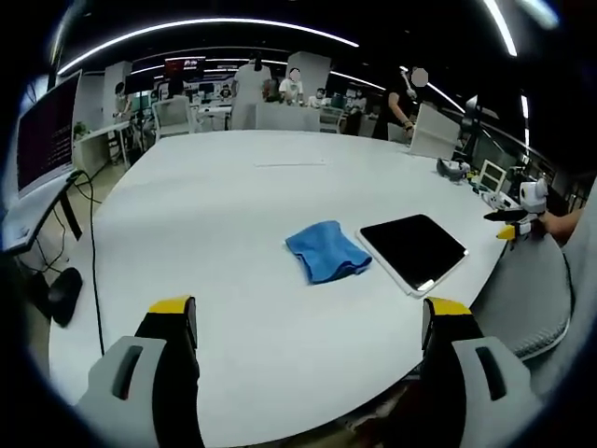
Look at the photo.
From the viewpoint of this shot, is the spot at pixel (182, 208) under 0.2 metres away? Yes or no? no
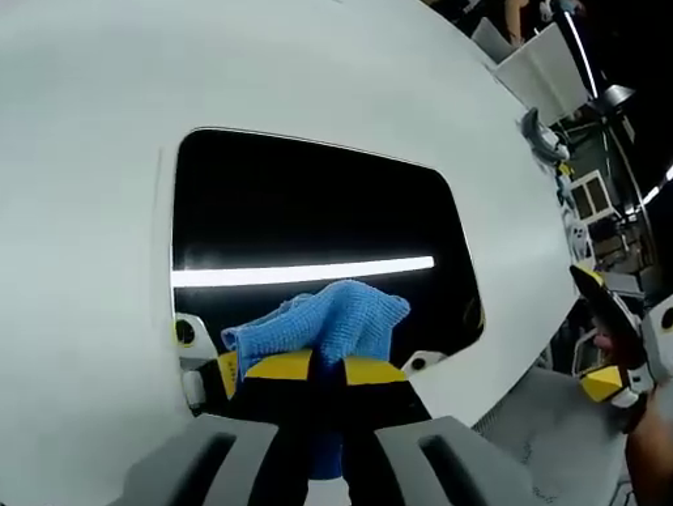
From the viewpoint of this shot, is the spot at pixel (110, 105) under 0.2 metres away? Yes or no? yes
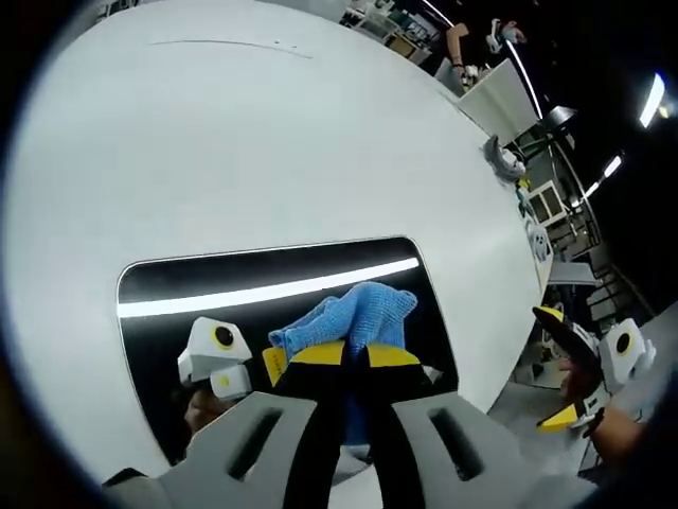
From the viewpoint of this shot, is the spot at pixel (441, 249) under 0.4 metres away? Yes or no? yes
